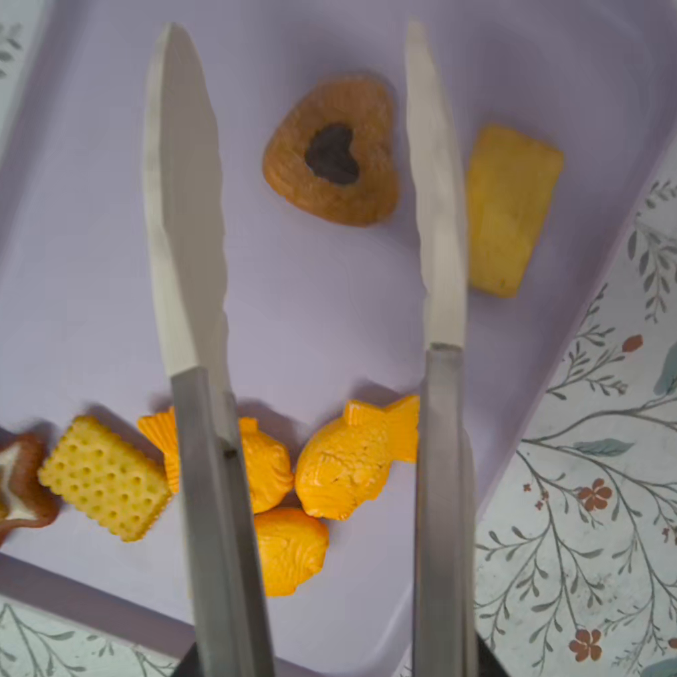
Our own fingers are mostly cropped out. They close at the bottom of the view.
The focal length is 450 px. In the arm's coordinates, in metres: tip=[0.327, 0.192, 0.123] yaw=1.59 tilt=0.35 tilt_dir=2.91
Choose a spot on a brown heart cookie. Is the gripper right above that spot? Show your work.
Brown heart cookie: at (329, 162)
Where the gripper would land: (323, 496)
Gap right in the image: about 0.001 m
Gap up in the image: about 0.121 m
Image right, in the arm's axes = (cos(yaw), sin(yaw)) = (cos(1.59), sin(1.59)) = (-0.019, 1.000)
Image up, in the arm's axes = (-sin(yaw), cos(yaw)) = (-1.000, -0.019)
Move = gap right * image right + gap up * image up = 0.001 * (-0.019, 1.000) + 0.121 * (-1.000, -0.019) = (-0.121, -0.001) m
Target = tip + move = (0.327, 0.192) + (-0.121, -0.001) = (0.206, 0.191) m
Length of the move = sqrt((-0.121)^2 + (-0.001)^2) = 0.121 m
Lined up (within 0.02 m)? 0.121 >= 0.02, so no
